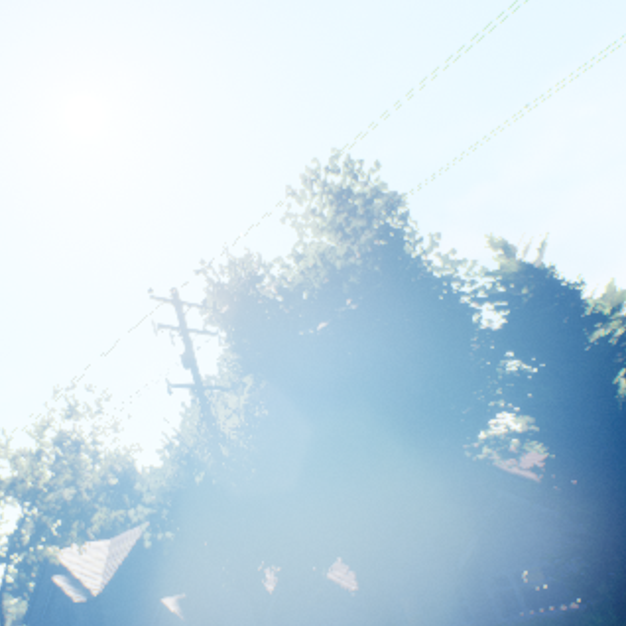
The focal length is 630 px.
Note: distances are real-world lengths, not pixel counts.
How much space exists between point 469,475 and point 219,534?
7021mm

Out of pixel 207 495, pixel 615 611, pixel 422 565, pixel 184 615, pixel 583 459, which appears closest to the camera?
pixel 615 611

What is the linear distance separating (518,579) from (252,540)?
72.3 feet

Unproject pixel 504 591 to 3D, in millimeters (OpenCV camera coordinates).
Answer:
(6844, 10335, 23454)

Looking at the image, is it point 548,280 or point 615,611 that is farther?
point 548,280

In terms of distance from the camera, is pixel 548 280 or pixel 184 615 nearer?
pixel 548 280

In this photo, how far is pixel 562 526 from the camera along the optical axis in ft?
71.2

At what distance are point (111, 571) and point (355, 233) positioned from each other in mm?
34034

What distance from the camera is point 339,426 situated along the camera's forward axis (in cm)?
1504

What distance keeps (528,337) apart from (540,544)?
9359mm

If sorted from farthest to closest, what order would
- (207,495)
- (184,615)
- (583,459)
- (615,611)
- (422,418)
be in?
(184,615) → (207,495) → (422,418) → (583,459) → (615,611)

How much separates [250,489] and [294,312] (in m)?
4.96

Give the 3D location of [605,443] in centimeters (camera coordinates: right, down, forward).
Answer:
(671, 322, 1579)

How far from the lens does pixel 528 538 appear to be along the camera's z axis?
876 inches

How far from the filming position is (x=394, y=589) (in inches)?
1026

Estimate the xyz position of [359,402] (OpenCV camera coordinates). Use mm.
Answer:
(1005, 2240, 15225)

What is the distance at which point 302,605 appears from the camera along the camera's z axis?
2732 cm

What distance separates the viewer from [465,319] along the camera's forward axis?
18024 mm

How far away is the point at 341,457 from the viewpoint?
1441 cm

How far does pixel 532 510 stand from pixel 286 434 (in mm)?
12088

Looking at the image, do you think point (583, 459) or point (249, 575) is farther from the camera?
point (583, 459)

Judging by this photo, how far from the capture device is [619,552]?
15.7 metres

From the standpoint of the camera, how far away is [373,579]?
18.6 meters
